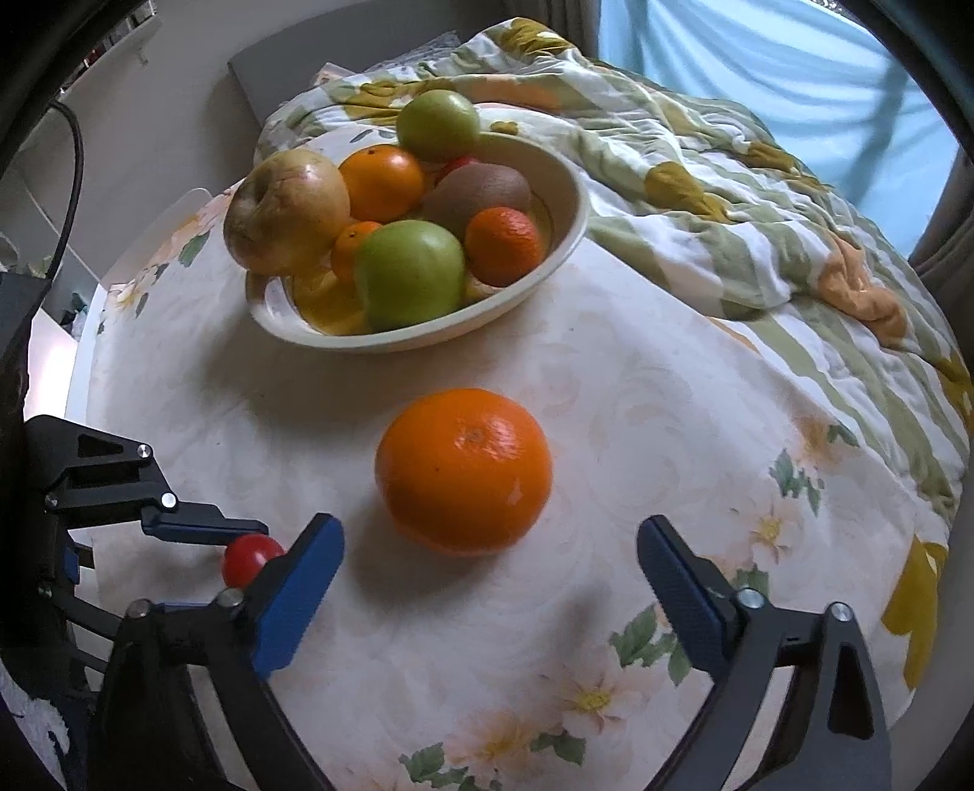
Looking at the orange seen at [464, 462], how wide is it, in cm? about 5.7 cm
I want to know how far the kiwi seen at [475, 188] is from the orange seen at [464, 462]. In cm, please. about 13.6 cm
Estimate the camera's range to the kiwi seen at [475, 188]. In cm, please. about 15.9 cm
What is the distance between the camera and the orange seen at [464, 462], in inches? about 4.1 in
